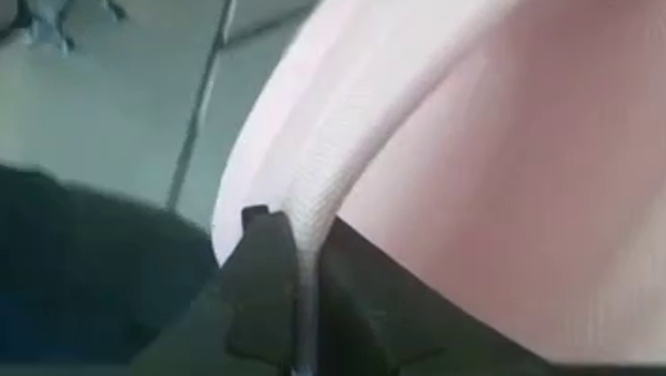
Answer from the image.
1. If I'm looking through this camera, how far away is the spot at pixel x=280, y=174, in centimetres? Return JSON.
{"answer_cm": 11.0}
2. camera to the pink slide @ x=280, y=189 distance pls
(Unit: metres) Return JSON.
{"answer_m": 0.108}
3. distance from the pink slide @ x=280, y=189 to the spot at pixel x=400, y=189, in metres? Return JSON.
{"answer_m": 0.050}
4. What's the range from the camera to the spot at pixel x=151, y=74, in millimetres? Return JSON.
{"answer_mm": 2880}
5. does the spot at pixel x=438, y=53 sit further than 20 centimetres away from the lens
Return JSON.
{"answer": false}
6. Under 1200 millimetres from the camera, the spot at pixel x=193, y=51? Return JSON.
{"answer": false}
